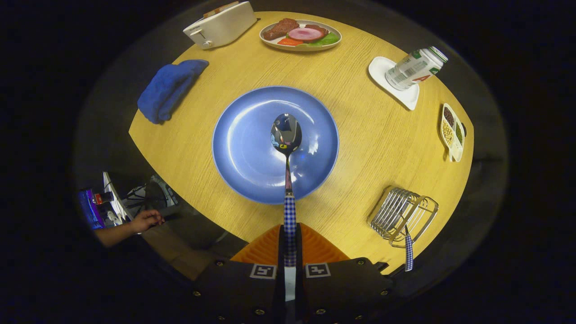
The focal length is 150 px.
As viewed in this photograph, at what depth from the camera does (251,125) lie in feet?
0.793

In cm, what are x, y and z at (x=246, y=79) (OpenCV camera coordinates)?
(-9.5, -21.2, 24.5)

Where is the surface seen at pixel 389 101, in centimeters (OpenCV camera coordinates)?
(20.7, -16.0, 23.2)

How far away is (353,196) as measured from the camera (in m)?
0.253

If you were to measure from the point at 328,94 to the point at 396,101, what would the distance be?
0.522 feet

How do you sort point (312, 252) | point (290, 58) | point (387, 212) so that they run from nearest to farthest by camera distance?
point (312, 252)
point (387, 212)
point (290, 58)

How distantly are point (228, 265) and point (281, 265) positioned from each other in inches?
1.26

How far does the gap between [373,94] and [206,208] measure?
44.8cm

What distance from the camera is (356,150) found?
24.6 cm

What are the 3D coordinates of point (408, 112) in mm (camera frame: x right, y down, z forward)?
(259, -141, 229)

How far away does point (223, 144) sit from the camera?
0.235 metres

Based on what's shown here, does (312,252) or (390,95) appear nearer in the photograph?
(312,252)

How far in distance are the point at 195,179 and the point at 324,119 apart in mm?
291

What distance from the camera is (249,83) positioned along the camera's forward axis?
0.807 ft

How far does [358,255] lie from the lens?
26.2cm

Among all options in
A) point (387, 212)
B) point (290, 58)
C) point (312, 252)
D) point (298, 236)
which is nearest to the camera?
point (312, 252)

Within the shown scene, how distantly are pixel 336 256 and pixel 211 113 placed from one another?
329mm

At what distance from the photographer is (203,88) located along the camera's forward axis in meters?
0.249

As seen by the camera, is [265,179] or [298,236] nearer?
[298,236]

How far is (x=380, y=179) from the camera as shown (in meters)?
0.246

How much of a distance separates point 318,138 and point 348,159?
0.068 m

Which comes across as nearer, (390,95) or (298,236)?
(298,236)

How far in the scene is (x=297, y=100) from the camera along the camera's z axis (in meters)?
0.230
